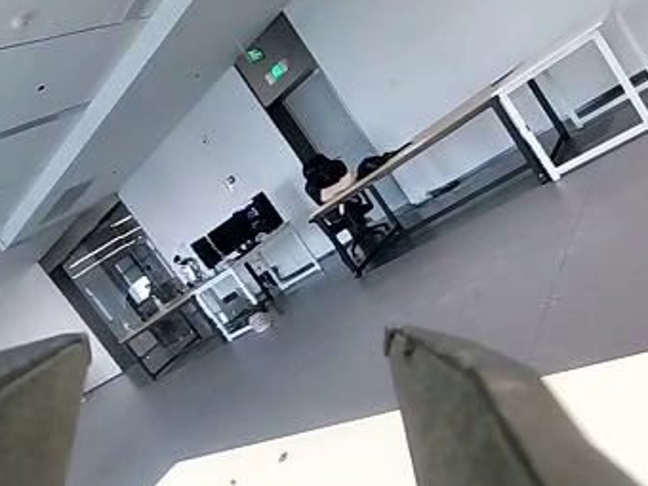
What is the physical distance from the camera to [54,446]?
7.5 centimetres

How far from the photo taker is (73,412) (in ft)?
0.276

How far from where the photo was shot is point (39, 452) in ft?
0.232

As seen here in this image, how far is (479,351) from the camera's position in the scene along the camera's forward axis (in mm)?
81

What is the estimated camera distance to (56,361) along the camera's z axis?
0.078 meters

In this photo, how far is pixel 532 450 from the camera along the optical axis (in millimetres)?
64

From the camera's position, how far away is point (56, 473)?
2.98 inches

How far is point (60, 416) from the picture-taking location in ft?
0.257
